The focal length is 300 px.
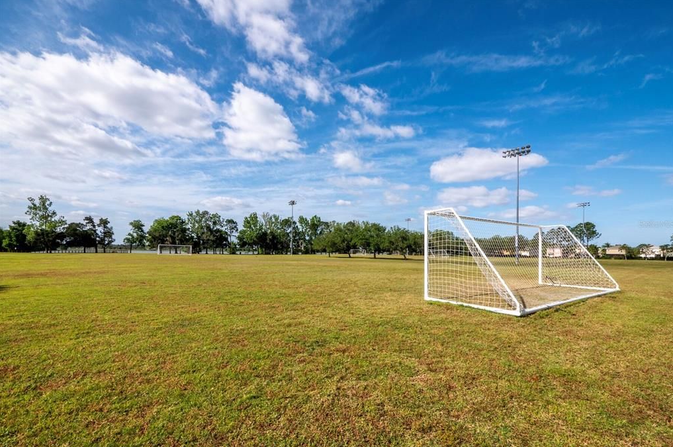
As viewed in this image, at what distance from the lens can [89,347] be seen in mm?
4319

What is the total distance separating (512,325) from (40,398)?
702 cm

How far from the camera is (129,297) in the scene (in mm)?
8294

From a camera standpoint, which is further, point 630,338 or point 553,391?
point 630,338

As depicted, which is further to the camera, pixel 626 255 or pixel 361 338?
pixel 626 255

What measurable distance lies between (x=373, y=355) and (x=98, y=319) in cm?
539

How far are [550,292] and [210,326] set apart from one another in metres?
11.0

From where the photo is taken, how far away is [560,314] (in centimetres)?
702

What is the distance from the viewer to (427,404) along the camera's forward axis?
294 cm

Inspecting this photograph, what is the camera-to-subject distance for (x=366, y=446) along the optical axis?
2.34 metres

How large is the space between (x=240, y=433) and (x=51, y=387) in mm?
2302

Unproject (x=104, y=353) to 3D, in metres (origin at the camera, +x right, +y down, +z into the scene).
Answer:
(-3.13, 1.76, 4.12)

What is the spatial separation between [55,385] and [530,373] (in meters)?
5.34

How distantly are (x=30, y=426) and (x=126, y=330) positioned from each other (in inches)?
113

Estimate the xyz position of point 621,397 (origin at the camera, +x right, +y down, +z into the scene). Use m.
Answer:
(2.97, 1.81, 3.15)

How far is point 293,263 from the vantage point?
99.3 feet

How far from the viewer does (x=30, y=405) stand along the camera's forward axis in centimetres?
279

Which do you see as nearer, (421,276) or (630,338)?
(630,338)

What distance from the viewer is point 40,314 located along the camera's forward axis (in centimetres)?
623

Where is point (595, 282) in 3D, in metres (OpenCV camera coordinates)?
(10.98, 2.52, 12.84)

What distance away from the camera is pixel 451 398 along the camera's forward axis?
3059mm

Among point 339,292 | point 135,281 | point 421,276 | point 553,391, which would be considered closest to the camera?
point 553,391

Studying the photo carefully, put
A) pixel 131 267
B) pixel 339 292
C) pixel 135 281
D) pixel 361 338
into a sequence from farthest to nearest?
1. pixel 131 267
2. pixel 135 281
3. pixel 339 292
4. pixel 361 338
